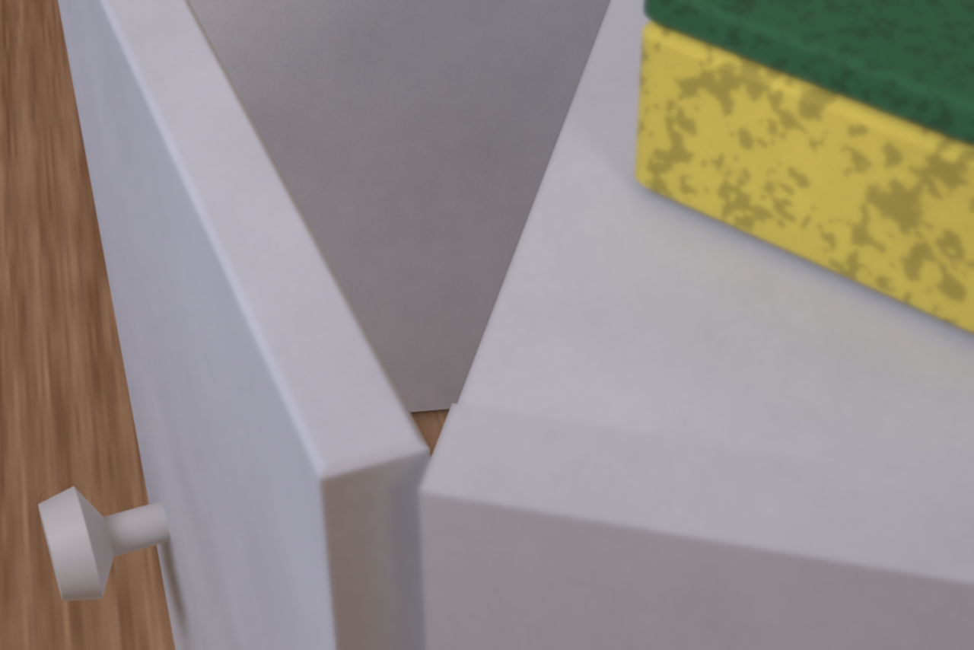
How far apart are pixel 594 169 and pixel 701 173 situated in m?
0.021

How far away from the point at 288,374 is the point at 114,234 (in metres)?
0.164

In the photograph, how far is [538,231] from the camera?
0.818 feet

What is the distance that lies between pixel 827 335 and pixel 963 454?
26mm

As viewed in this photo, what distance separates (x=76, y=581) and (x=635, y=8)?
203 millimetres

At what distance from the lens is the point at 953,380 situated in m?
0.224

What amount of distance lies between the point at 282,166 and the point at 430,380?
0.379ft

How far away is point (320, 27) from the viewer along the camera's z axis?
0.588 metres

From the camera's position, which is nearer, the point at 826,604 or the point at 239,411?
the point at 826,604

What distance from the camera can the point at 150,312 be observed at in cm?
34.9

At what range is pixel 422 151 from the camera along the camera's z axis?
62.4 cm

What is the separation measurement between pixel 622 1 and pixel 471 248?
35.6 centimetres

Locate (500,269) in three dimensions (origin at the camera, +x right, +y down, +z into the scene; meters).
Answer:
(0.005, -0.021, 0.661)

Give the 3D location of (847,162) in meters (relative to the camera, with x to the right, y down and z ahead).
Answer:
(0.046, -0.021, 0.228)

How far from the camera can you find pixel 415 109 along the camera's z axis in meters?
0.612

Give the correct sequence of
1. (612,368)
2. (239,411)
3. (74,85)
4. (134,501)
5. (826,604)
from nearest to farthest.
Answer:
(826,604), (612,368), (239,411), (74,85), (134,501)

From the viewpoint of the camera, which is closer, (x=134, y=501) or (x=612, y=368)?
(x=612, y=368)

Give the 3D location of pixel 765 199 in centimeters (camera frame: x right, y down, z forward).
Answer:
(3.8, -1.7, 24.0)

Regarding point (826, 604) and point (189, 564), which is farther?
point (189, 564)

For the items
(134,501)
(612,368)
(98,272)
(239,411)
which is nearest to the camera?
(612,368)

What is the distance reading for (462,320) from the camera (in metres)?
0.674

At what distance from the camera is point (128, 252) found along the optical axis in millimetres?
361

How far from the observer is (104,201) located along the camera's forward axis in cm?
38.2
